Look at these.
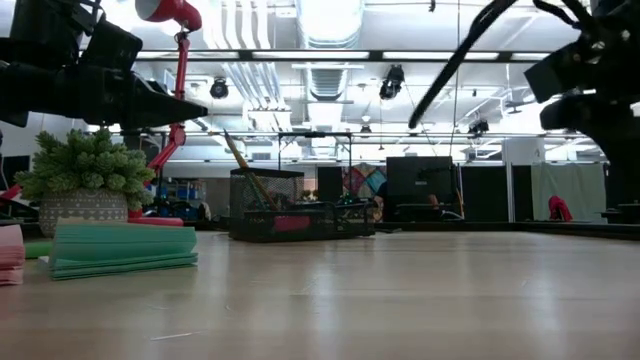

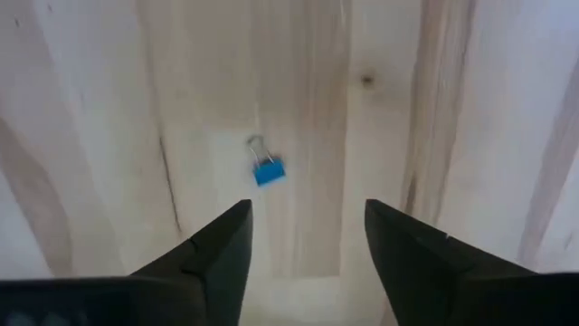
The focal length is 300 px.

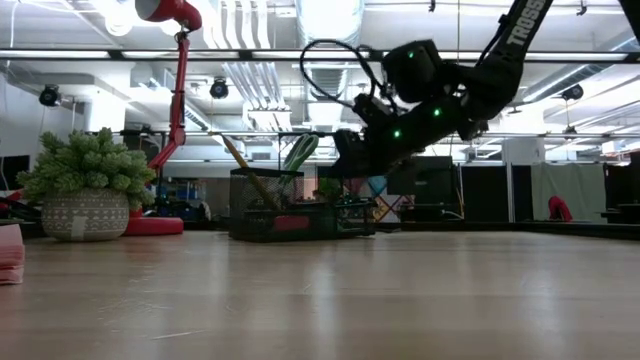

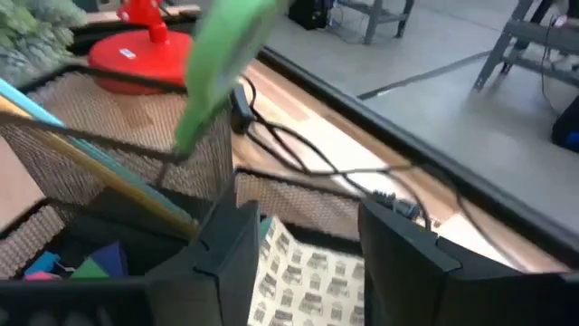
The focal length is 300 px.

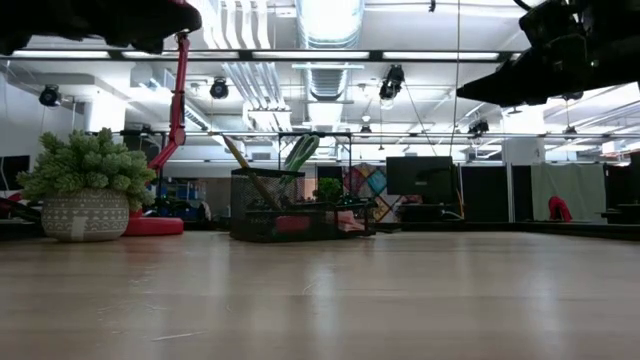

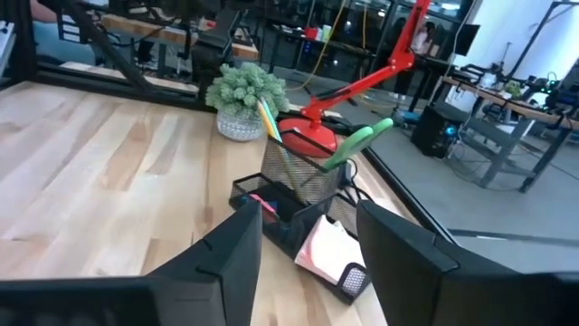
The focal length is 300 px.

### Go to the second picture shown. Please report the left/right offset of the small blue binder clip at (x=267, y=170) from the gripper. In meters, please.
0.022 m left

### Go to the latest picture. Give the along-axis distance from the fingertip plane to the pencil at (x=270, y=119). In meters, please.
about 0.293 m

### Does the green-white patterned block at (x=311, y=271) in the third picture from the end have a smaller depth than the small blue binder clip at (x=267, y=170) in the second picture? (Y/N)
N

